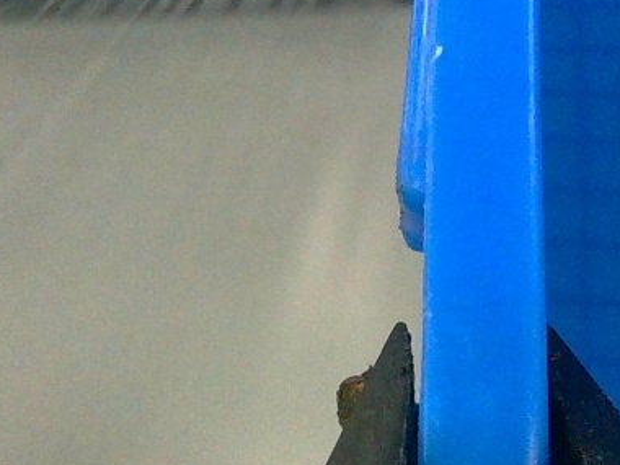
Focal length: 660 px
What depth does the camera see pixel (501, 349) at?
75 mm
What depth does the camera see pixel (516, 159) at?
81 mm
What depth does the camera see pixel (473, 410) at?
73 mm
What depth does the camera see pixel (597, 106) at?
242 mm
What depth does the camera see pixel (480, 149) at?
82 mm
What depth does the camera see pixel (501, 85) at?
85 mm
